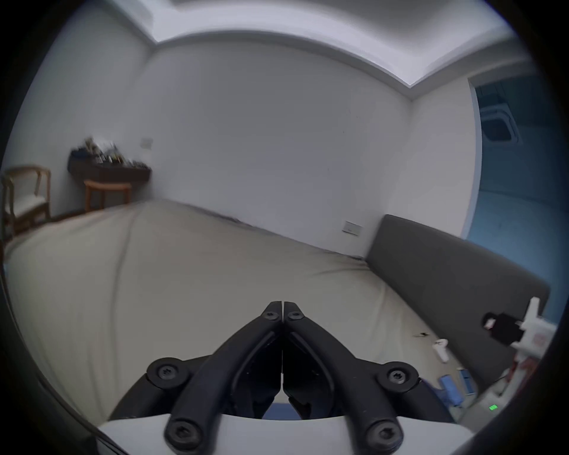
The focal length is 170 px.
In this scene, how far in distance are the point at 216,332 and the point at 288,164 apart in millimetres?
1246

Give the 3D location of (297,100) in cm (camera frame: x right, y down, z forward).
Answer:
(10.5, -109.3, 117.4)

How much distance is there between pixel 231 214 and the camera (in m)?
1.380

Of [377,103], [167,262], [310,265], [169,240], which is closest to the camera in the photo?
[167,262]

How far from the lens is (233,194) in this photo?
4.404 feet

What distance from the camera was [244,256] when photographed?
0.826 m

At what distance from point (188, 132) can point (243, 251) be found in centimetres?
121.7

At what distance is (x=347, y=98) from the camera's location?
1.166 m

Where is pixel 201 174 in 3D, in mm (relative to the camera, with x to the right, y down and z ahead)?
(-716, -463, 1293)

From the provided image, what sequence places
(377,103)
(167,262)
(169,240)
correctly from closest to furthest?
1. (167,262)
2. (169,240)
3. (377,103)

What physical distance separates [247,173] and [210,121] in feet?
2.007

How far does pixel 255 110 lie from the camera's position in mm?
1185

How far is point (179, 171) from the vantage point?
127.5 centimetres

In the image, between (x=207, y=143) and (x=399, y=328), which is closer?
(x=399, y=328)

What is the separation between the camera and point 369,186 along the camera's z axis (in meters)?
1.358

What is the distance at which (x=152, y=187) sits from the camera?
1293mm

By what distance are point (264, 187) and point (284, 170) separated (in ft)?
0.703

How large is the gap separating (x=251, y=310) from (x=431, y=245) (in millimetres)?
1046

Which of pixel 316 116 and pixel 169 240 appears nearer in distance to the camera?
pixel 169 240

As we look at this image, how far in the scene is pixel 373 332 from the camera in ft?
1.724

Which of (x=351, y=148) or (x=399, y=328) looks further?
(x=351, y=148)

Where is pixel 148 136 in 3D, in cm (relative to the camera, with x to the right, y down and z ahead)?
(-138.9, -93.7, 117.0)

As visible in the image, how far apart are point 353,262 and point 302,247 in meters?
0.472
